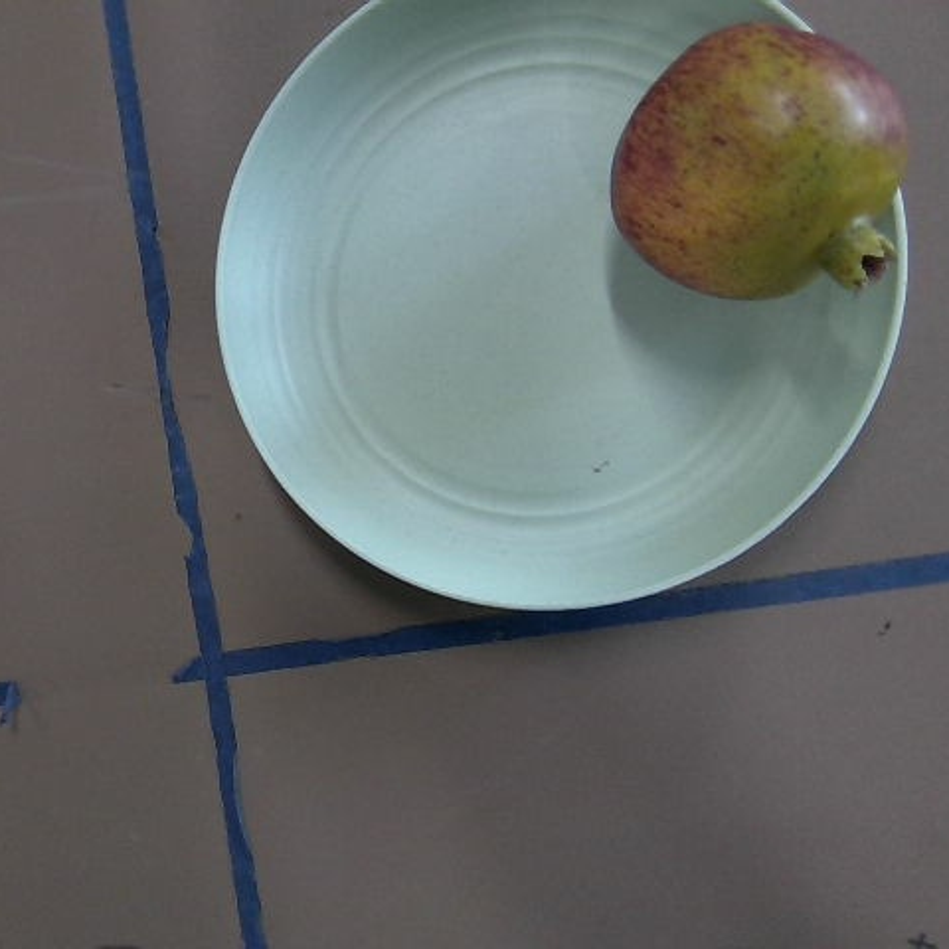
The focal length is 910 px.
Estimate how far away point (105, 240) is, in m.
0.381
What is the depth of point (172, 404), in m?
0.375
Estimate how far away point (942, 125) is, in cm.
30.9
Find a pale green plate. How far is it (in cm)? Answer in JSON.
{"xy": [520, 420], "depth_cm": 33.5}
